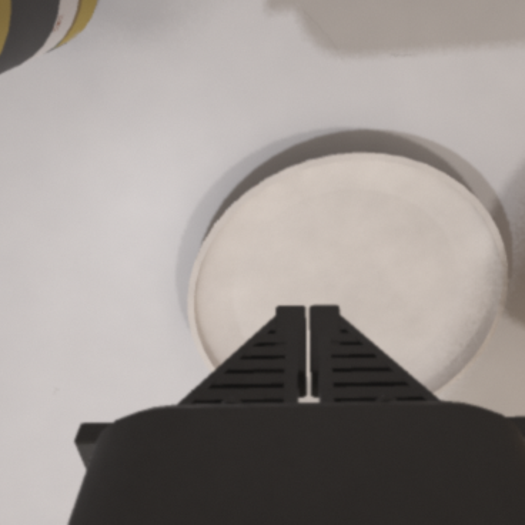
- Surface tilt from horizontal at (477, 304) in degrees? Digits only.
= 25
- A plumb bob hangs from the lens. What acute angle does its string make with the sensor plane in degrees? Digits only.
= 61
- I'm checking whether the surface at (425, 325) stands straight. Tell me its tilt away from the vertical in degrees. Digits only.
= 90
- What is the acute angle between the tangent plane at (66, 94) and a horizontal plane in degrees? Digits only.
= 0
